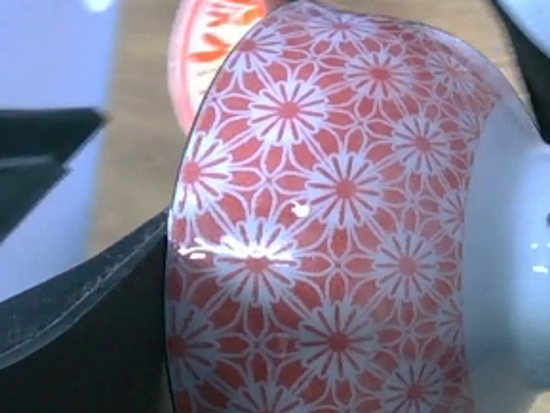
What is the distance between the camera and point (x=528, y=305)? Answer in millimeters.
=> Roughly 128 millimetres.
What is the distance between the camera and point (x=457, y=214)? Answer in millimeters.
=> Roughly 126 millimetres.
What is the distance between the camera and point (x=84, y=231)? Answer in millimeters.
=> Roughly 963 millimetres.
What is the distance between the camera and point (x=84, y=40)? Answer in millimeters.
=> Roughly 897 millimetres.
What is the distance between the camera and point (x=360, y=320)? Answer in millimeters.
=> Roughly 121 millimetres.
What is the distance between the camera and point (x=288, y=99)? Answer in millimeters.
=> Roughly 131 millimetres.
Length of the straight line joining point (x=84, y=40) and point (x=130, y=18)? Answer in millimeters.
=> Roughly 79 millimetres.
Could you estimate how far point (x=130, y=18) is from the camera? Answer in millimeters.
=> Roughly 848 millimetres.
